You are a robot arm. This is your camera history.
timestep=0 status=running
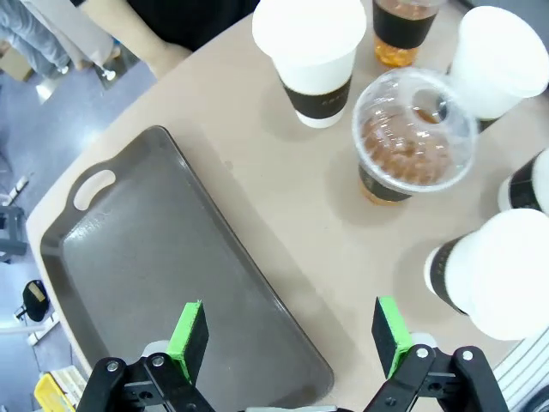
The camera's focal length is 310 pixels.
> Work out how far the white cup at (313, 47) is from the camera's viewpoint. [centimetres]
20.2
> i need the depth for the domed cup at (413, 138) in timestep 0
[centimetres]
17.6
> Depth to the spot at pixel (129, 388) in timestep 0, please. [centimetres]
8.4
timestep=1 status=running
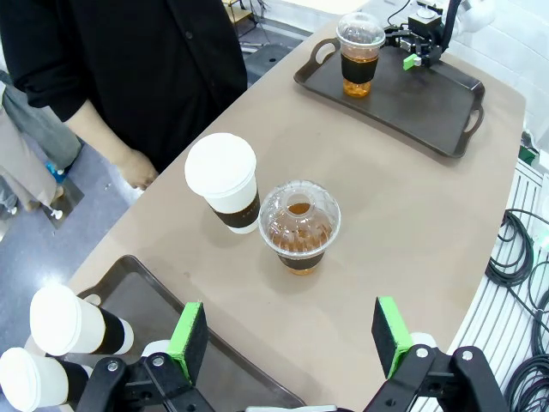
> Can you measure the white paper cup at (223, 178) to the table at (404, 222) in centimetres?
30.7
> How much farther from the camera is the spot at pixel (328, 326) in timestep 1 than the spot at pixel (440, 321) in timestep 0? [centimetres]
12.7
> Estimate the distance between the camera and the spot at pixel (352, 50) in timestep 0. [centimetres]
21.9
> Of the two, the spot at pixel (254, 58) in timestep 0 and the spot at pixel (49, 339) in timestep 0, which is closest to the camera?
spot at pixel (254, 58) in timestep 0
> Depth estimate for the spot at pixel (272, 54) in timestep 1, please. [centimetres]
153.9
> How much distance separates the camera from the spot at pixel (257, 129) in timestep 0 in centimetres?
37.7
